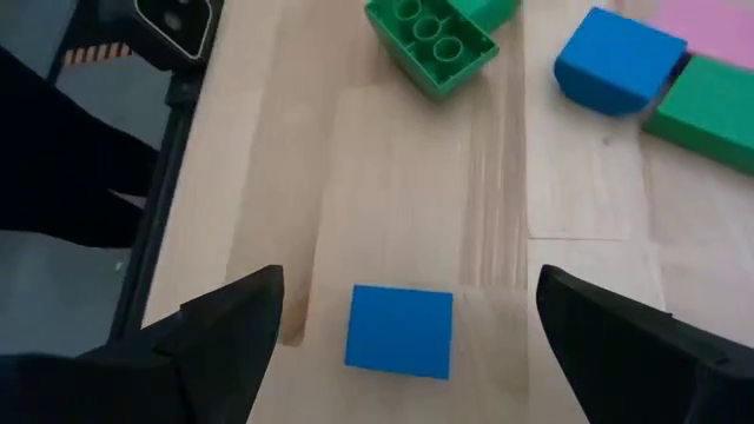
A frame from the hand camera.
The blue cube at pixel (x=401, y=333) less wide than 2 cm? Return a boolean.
False
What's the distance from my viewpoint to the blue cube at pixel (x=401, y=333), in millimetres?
139 mm
